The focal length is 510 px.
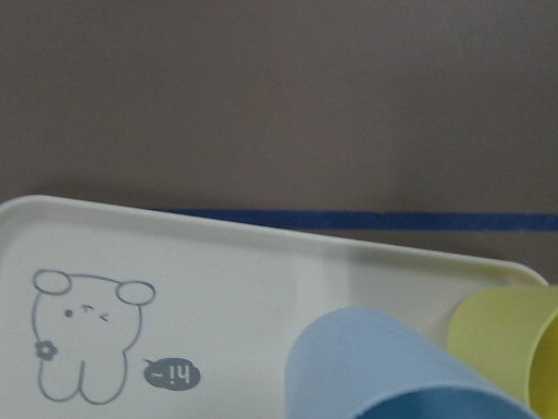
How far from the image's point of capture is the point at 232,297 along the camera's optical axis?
26.1 centimetres

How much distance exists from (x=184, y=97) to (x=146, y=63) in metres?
0.03

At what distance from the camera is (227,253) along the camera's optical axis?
0.856 feet

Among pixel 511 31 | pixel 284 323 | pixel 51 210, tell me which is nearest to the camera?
pixel 51 210

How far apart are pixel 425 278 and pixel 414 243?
0.02 m

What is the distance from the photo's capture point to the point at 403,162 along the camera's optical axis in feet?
0.92

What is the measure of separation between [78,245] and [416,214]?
0.584 feet

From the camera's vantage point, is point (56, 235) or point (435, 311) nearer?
point (56, 235)

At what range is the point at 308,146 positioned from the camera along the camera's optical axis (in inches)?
10.69

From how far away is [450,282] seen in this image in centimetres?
27.8

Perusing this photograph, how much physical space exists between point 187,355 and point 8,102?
15.6 cm

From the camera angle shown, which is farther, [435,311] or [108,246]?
[435,311]

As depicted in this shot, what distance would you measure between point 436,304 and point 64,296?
0.635 ft

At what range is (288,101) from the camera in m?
0.27

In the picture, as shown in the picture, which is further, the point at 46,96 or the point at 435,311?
the point at 435,311

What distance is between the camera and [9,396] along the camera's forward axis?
0.24 metres

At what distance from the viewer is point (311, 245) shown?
26.4 cm

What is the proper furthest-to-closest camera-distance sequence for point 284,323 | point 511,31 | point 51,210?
point 511,31 → point 284,323 → point 51,210

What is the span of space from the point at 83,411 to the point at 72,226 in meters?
0.09

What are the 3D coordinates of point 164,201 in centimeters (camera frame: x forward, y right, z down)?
(25.9, -5.9, -0.4)

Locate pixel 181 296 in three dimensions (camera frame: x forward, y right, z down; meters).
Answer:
(0.257, -0.050, 0.044)

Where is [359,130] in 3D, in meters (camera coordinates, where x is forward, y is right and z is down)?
(0.276, 0.044, -0.043)

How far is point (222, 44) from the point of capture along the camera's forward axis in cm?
26.5
